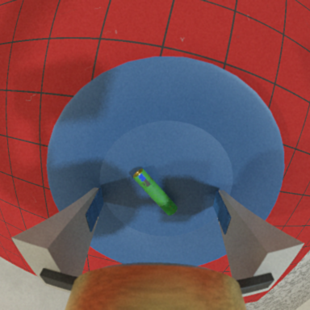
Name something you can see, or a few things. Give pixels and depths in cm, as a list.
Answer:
- plate (176, 146): 12.7 cm
- battery (155, 191): 13.0 cm

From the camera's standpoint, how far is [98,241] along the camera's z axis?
15.3 cm

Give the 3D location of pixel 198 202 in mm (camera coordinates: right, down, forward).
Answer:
(36, 40, 144)

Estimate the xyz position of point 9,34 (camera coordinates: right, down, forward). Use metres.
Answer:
(-0.132, -0.109, 0.097)

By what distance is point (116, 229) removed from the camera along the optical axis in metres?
0.155

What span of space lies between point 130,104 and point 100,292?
10.1 cm

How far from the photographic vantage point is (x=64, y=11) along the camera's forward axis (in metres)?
0.094

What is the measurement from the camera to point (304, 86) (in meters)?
0.107

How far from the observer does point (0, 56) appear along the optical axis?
10.4cm

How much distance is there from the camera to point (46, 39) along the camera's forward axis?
0.334ft

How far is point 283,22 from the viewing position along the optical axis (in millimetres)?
88

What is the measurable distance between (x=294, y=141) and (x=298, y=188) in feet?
0.188

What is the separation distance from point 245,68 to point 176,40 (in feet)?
0.176

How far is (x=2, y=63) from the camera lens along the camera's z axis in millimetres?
107

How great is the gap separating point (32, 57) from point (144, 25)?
0.094 meters
